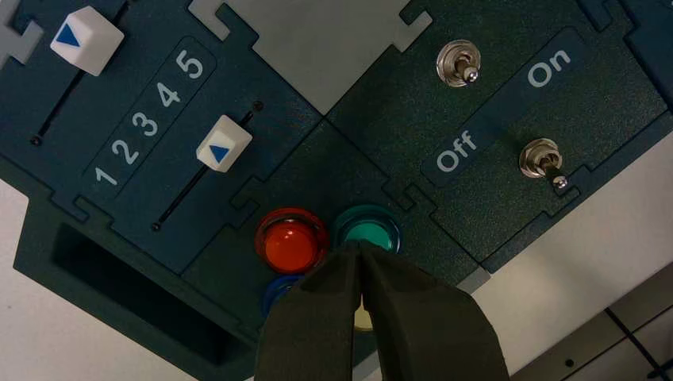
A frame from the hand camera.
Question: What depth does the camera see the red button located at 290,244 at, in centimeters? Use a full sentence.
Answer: The camera sees the red button located at 290,244 at a depth of 14.4 cm.

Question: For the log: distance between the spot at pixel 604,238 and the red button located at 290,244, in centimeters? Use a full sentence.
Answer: The spot at pixel 604,238 and the red button located at 290,244 are 24.3 cm apart.

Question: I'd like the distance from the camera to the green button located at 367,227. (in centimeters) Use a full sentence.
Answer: The distance between the lens and the green button located at 367,227 is 14.4 cm.

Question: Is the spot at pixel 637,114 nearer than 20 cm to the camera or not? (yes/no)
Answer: yes

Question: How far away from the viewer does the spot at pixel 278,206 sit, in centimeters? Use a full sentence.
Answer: The spot at pixel 278,206 appears at a camera distance of 14.6 cm.

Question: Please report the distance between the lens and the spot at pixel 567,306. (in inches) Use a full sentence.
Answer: Looking through the camera, the spot at pixel 567,306 is about 10.7 in away.

